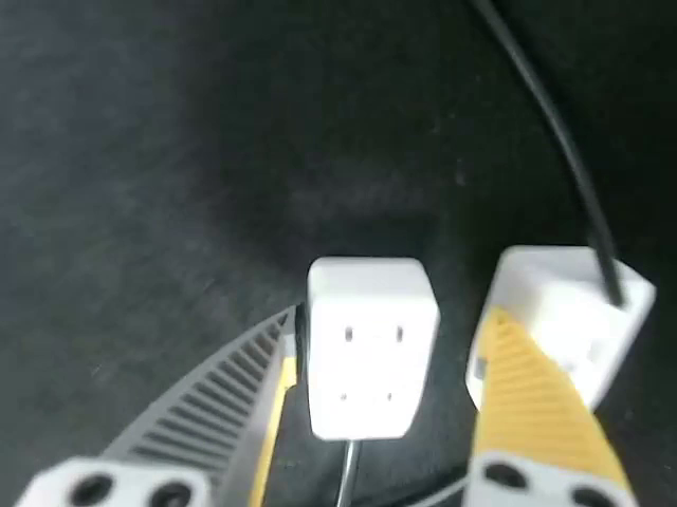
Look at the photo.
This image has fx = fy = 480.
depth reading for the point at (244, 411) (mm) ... 90
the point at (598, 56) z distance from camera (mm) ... 103
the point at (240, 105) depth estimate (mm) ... 107
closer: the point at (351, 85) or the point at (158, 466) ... point at (158, 466)
